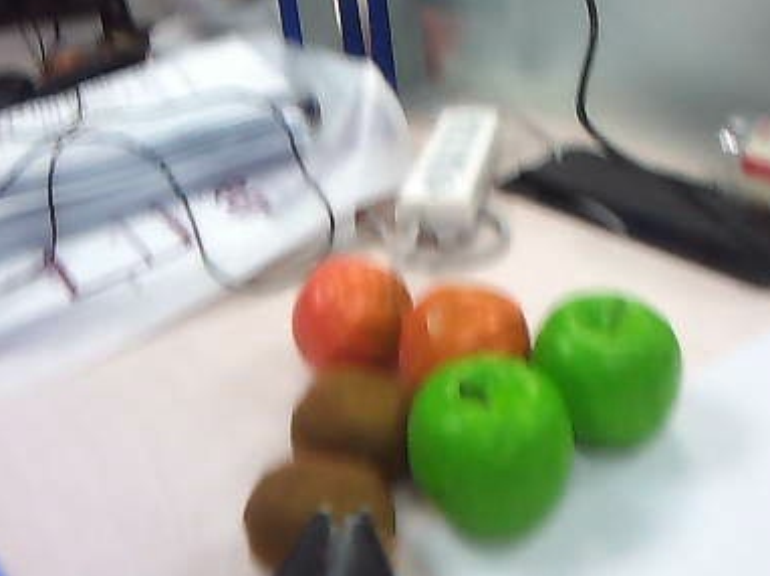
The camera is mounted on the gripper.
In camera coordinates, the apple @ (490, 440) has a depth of 16.5 inches.
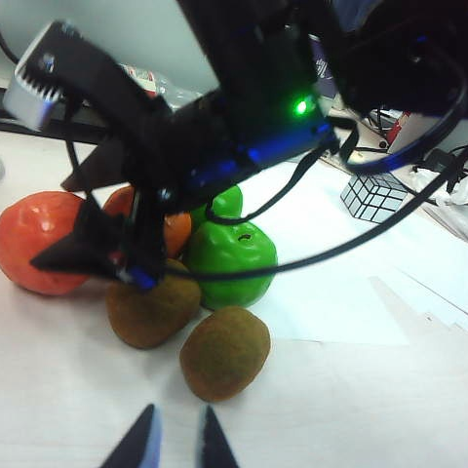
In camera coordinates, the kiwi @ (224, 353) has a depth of 11.2 inches.
